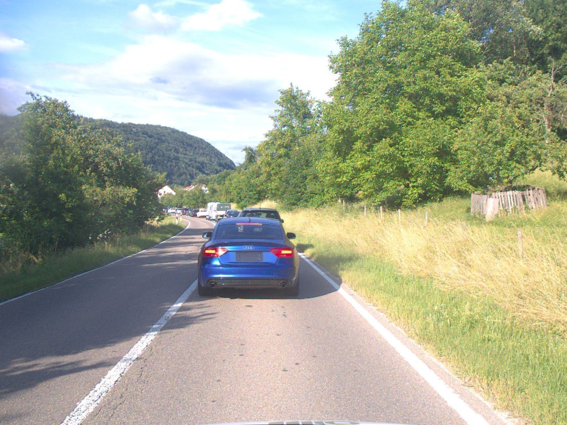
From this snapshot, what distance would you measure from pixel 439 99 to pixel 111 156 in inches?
752

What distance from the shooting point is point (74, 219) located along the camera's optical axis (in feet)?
66.3

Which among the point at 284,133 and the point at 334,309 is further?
the point at 284,133

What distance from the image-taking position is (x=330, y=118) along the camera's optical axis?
3194 centimetres

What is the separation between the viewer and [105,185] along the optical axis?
1202 inches

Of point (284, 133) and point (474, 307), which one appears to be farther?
point (284, 133)

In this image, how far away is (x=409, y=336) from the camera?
23.4 ft

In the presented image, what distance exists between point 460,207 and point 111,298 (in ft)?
69.9

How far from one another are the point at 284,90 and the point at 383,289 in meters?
57.0

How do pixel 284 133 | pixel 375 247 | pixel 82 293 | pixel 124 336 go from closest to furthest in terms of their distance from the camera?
pixel 124 336 → pixel 82 293 → pixel 375 247 → pixel 284 133

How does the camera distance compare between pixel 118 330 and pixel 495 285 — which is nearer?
pixel 118 330

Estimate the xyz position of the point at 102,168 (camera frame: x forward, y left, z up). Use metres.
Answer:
(28.66, 9.08, 2.12)

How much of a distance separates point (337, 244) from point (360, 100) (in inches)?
450

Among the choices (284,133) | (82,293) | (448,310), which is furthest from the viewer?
(284,133)

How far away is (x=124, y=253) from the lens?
64.5 ft

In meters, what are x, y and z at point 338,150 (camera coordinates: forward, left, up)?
(32.89, -3.14, 3.40)

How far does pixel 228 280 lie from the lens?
368 inches

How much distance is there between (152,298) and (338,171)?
25.8m

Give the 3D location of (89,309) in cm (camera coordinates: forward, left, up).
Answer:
(879, 298, -142)

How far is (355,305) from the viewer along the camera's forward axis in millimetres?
9471

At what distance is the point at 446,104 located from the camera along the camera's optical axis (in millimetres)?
30958

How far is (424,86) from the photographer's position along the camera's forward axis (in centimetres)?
3010

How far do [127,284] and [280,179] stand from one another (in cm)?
5244
